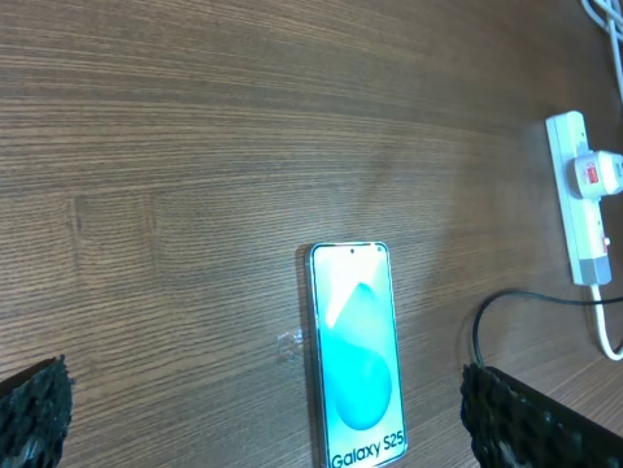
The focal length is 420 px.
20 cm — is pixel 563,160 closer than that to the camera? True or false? false
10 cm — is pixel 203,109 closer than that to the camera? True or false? false
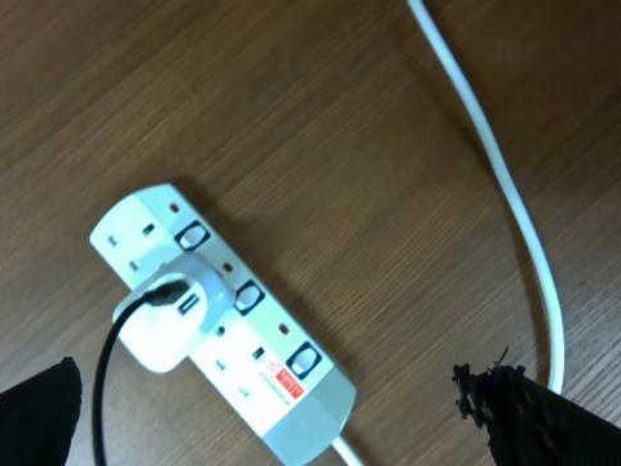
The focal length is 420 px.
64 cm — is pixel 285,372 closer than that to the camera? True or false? true
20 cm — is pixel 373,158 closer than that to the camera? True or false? false
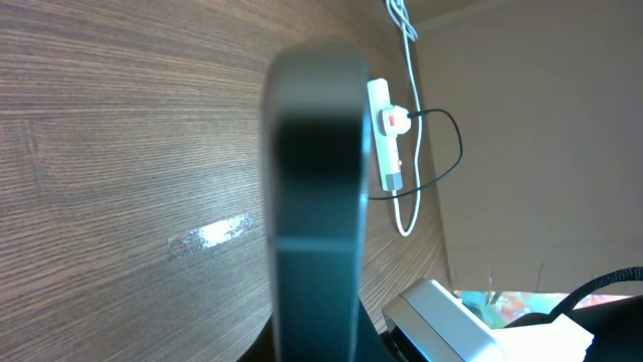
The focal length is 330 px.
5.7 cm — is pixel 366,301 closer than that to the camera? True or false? false
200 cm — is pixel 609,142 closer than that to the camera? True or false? true
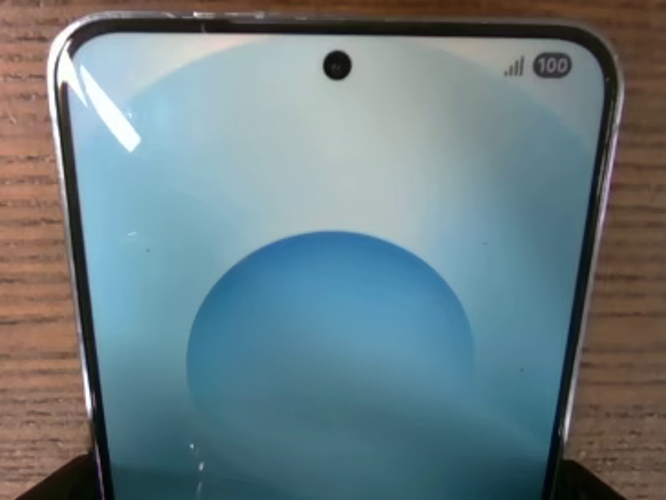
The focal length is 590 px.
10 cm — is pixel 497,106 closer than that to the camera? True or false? true
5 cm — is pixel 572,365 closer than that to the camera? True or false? false
